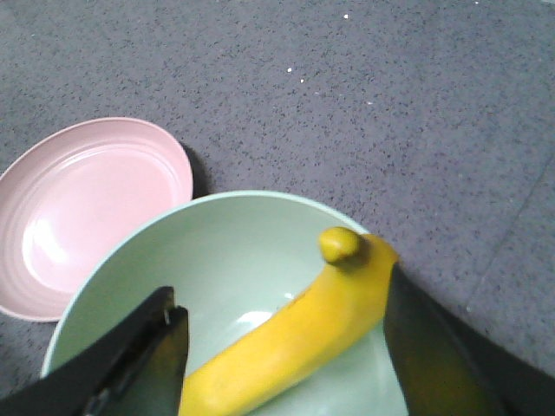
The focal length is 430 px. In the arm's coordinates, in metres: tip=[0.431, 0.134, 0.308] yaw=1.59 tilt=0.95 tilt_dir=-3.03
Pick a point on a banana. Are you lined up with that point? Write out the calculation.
Banana: at (303, 334)
Spot straight below the gripper: (327, 408)
Error right in the picture ~ -0.006 m
Error up in the picture ~ 0.027 m
Picture right, in the arm's axes = (cos(yaw), sin(yaw)) = (cos(1.59), sin(1.59)) = (-0.019, 1.000)
Picture up, in the arm's axes = (-sin(yaw), cos(yaw)) = (-1.000, -0.019)
Move = error right * picture right + error up * picture up = -0.006 * (-0.019, 1.000) + 0.027 * (-1.000, -0.019) = (-0.027, -0.007) m
New position = tip + move = (0.431, 0.134) + (-0.027, -0.007) = (0.404, 0.127) m
Distance to move = sqrt((-0.027)**2 + (-0.007)**2) = 0.028 m
Lined up (within 0.02 m)? 0.028 >= 0.02, so no
